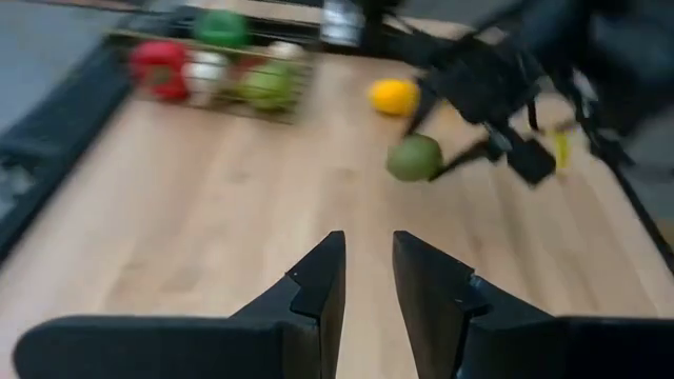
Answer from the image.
**I'd like to know the width of the round green lime-like fruit seen at (415, 157). (in millimetres) Reply in plain English.**
Measured across, the round green lime-like fruit seen at (415, 157) comes to 54 millimetres.

**Straight-line distance, the round green lime-like fruit seen at (415, 157) to the lemon seen at (394, 93)? (in millimetres) Reply in plain English.**
The distance from the round green lime-like fruit seen at (415, 157) to the lemon seen at (394, 93) is 208 millimetres.

**Estimate the camera's range to the lemon seen at (394, 93). (in millimetres) Reply in plain English.**
The estimated depth of the lemon seen at (394, 93) from the camera is 512 millimetres.

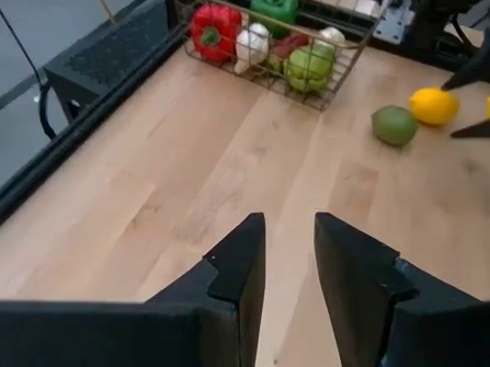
**I'd like to know the width of the lemon seen at (434, 104). (in millimetres) Reply in plain English.**
Measured across, the lemon seen at (434, 104) comes to 65 millimetres.

**Straight-line distance, the round green lime-like fruit seen at (395, 125) to the lemon seen at (434, 104)? (in millimetres) Reply in plain English.**
The distance from the round green lime-like fruit seen at (395, 125) to the lemon seen at (434, 104) is 83 millimetres.

**Estimate the camera's range to the lemon seen at (434, 104). (in millimetres) Reply in plain English.**
The estimated depth of the lemon seen at (434, 104) from the camera is 495 millimetres.

